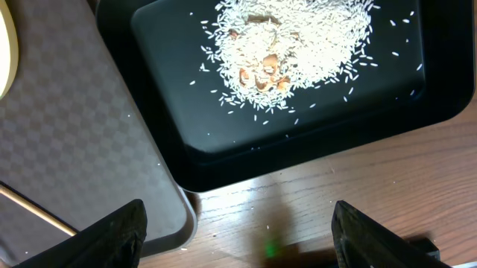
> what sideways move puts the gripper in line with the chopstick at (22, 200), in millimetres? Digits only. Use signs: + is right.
-262
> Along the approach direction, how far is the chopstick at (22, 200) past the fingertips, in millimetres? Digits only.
158
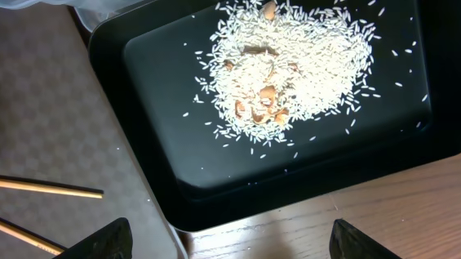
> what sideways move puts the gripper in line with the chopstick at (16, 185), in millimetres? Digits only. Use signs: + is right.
-223
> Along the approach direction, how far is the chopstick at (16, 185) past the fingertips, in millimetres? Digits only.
160
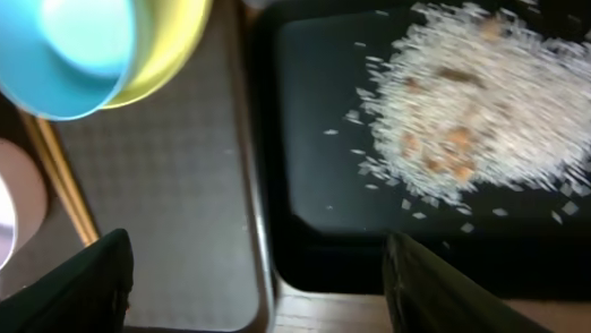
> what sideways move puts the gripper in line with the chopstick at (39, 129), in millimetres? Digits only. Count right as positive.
-185
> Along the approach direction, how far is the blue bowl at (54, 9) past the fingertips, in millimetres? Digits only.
219
